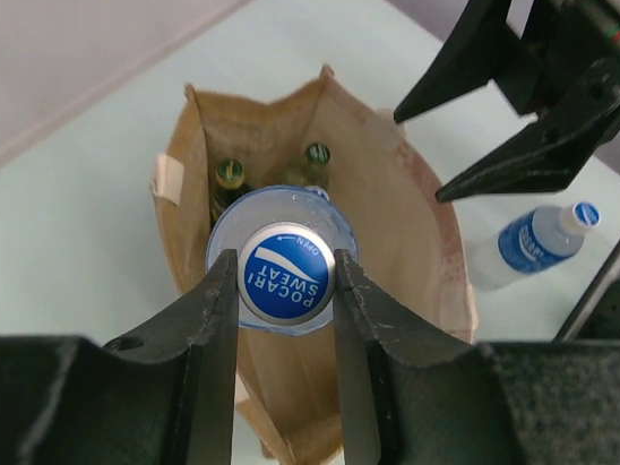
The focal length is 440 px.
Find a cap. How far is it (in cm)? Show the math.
Location: (578, 218)
Edge pixels: (562, 227), (596, 210)
Apparent size = sqrt((596 - 562)^2 + (227 - 210)^2) = 38 px
Physical size ≈ 3.6 cm
Distance from the camera = focal length * physical size / apparent size = 440 * 3.6 / 38 = 41.7 cm
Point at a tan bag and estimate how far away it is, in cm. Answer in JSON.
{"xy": [385, 186], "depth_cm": 45.4}
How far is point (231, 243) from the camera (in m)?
0.16
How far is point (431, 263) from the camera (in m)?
0.40
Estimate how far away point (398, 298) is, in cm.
44.5
